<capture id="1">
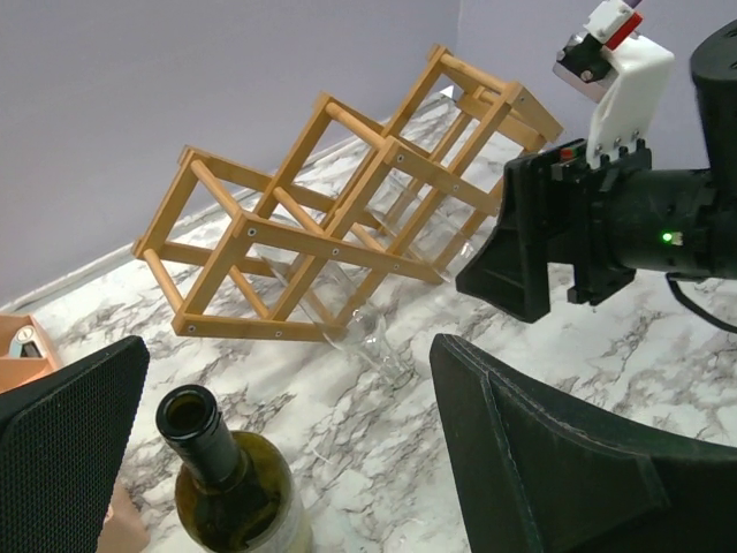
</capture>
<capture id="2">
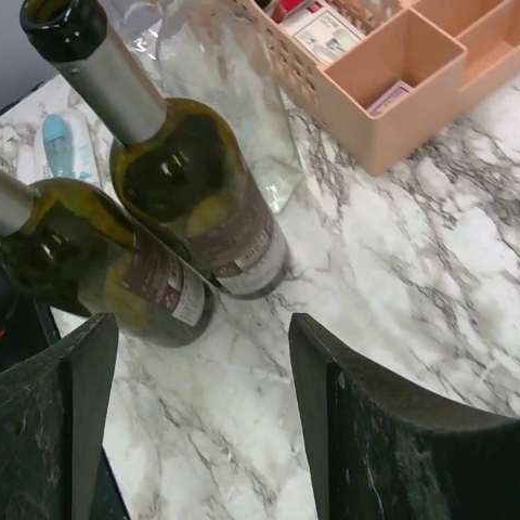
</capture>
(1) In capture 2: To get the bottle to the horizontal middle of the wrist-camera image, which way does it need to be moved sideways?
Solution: Right.
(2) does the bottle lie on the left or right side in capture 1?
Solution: Left.
